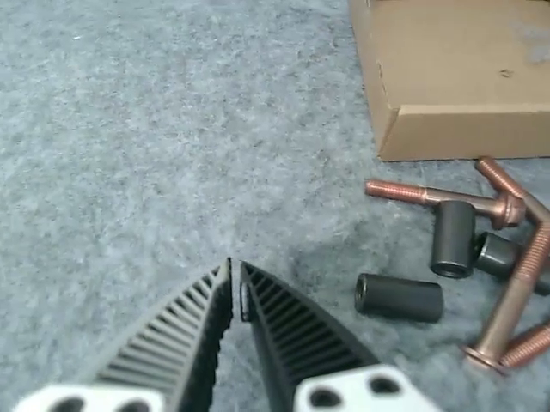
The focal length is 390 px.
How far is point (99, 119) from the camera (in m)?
0.212
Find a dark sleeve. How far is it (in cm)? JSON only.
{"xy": [399, 298], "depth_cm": 15.7}
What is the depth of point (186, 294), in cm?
10.5
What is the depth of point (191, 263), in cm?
18.0
